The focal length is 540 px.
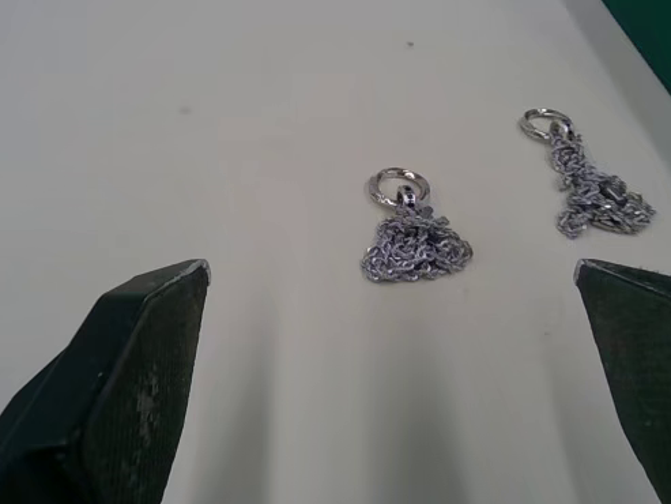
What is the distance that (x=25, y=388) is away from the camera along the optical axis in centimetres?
6.6

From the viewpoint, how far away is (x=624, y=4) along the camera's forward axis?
0.250 meters

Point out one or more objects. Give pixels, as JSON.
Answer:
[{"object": "tabletop", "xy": [159, 104]}]

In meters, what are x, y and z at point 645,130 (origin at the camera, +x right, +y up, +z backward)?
(0.129, 0.050, -0.214)

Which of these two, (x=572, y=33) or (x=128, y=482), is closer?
(x=128, y=482)

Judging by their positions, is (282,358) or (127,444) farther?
(282,358)

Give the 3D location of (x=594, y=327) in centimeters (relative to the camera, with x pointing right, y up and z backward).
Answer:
(4.7, -1.4, -9.7)

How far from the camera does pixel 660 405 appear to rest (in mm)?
75

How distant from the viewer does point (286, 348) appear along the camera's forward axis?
15.7cm

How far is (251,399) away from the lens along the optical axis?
0.147 meters

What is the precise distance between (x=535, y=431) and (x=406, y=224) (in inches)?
3.01

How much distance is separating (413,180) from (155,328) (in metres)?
0.143

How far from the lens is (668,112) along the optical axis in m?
0.223

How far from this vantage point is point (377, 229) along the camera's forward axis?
186 millimetres

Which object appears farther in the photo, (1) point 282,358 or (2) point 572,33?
(2) point 572,33

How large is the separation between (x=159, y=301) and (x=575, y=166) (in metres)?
0.170

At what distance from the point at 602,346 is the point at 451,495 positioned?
0.061 meters

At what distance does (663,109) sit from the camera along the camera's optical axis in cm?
22.5
